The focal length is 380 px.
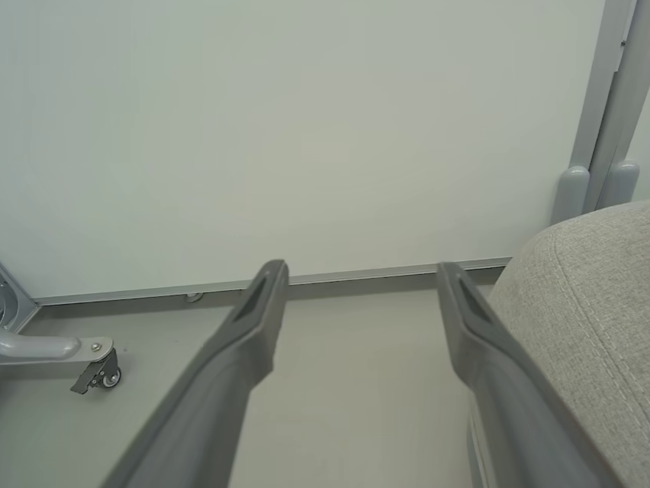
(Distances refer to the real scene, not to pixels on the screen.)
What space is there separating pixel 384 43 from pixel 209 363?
44.4 centimetres

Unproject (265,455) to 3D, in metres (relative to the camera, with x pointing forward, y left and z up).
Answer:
(0.505, 0.080, -0.283)

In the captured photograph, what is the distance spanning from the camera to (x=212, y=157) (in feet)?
1.742

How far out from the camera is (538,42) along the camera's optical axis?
16.26 inches

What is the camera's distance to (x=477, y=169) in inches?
20.24

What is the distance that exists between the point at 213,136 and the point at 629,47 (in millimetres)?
529

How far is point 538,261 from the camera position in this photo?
10.55 inches

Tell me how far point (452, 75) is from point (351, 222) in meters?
0.248

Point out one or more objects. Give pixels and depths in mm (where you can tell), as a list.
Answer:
- grey upright post [616,82]: 436 mm
- grey fabric seat [624,364]: 179 mm
- metal rail [356,279]
- small black caster [101,376]: 608 mm

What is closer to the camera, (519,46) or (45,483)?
(519,46)

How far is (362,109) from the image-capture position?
476 mm

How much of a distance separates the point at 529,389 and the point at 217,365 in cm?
6.0

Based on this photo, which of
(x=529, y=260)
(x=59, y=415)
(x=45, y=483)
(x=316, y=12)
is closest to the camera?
(x=529, y=260)

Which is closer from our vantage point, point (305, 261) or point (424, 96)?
point (424, 96)

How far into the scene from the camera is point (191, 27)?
1.420ft

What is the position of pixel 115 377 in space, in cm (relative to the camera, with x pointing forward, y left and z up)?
(63.1, 34.4, -22.0)

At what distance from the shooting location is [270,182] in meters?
0.549

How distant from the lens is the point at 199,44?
44.3cm
